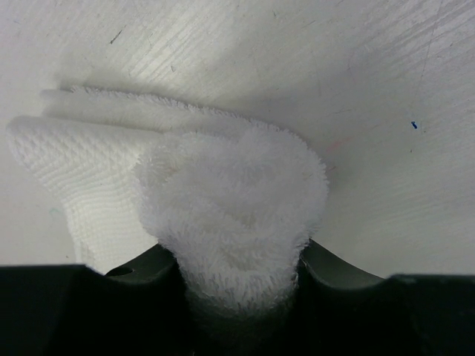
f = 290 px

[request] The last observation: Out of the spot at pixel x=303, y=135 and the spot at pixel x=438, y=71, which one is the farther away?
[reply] the spot at pixel x=303, y=135
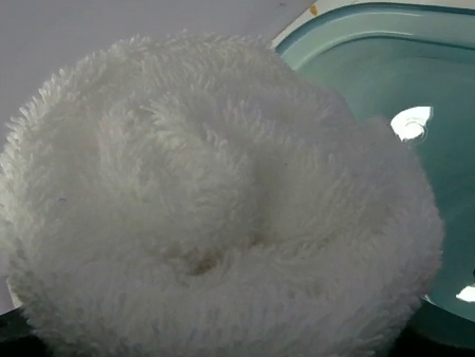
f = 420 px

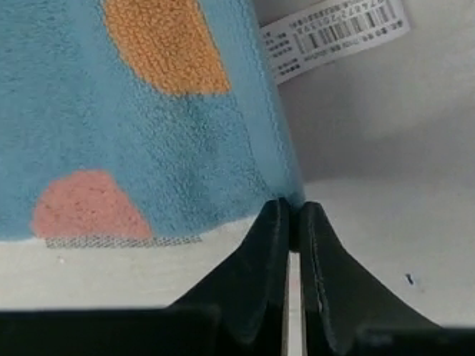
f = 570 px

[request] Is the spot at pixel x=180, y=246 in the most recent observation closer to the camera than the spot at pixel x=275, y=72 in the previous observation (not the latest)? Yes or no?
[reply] no
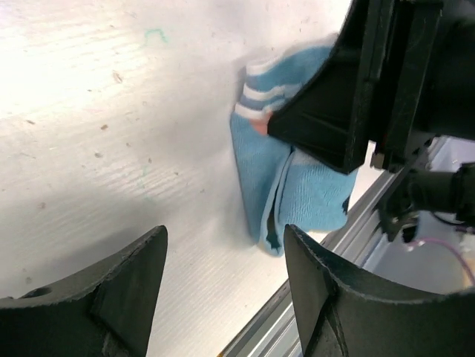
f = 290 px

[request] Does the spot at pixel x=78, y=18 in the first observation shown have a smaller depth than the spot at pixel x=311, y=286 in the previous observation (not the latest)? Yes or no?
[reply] no
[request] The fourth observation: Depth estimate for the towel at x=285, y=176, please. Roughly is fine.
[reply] about 20cm
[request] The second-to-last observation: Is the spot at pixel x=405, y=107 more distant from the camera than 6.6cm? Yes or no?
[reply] yes
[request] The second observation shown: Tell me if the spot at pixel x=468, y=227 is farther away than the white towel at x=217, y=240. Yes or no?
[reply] yes
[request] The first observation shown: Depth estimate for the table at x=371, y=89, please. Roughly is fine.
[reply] about 12cm
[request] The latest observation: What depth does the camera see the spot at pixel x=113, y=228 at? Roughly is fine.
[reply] about 16cm
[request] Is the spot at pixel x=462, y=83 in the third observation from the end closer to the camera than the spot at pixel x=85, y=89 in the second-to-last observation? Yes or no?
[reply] no
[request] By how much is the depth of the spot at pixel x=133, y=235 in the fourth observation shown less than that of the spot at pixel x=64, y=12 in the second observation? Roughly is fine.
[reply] 5cm
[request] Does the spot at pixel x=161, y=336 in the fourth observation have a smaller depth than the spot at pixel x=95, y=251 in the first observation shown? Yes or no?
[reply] yes
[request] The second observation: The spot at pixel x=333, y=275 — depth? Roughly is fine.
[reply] about 7cm
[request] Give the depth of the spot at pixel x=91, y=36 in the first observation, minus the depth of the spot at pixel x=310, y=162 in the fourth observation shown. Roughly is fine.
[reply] -5cm
